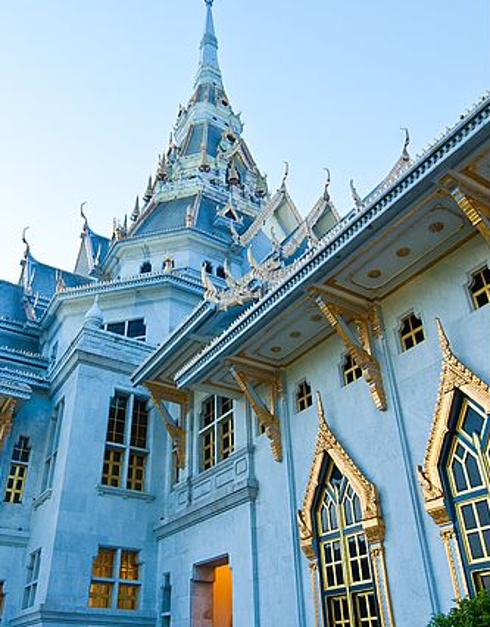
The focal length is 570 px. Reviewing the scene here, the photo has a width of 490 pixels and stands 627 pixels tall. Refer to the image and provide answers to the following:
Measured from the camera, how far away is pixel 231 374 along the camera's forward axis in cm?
1452

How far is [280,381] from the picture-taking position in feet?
46.6

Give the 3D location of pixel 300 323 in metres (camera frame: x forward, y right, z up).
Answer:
(12.68, 1.24, -0.22)

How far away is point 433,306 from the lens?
10505mm

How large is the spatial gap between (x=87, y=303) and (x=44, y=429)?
5.02 metres

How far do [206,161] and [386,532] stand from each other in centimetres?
2818

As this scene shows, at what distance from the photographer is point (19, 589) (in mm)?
17446

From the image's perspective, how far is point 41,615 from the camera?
1457 centimetres

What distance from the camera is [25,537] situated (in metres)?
18.3

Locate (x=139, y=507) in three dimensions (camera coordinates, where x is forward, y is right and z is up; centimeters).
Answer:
(1771, -331, -605)

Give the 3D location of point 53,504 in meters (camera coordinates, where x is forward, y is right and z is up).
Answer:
(16.74, -5.63, -5.62)

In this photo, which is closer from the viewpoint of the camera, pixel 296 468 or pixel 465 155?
pixel 465 155

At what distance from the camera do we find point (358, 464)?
11071 mm

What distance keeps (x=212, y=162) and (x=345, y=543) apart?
28.3 m

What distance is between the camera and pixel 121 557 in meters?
16.9

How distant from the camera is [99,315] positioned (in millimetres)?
19993

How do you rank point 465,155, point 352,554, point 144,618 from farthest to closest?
point 144,618 > point 352,554 > point 465,155

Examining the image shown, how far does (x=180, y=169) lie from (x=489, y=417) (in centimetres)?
2867

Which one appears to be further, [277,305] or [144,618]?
[144,618]

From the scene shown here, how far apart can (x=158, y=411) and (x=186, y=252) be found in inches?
361

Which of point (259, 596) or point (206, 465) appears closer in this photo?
point (259, 596)

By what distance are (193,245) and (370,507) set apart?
58.3ft

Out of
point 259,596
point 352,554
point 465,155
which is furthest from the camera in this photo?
point 259,596
